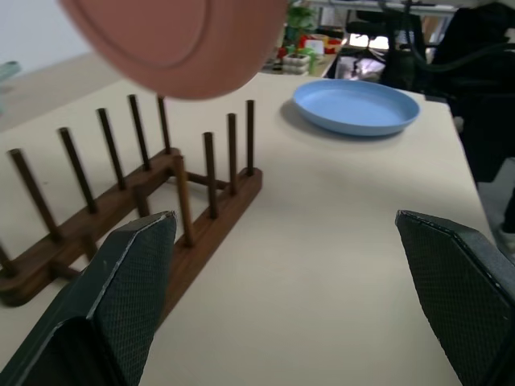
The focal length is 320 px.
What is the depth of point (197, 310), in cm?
21.7
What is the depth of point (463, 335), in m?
0.070
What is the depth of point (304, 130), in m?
0.451
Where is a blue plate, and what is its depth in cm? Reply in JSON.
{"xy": [355, 108], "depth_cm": 51.2}
